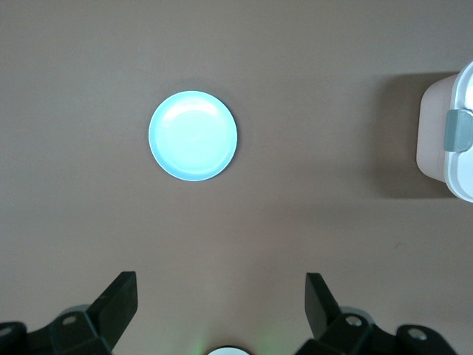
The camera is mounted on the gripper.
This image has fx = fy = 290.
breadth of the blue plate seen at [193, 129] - 186 millimeters
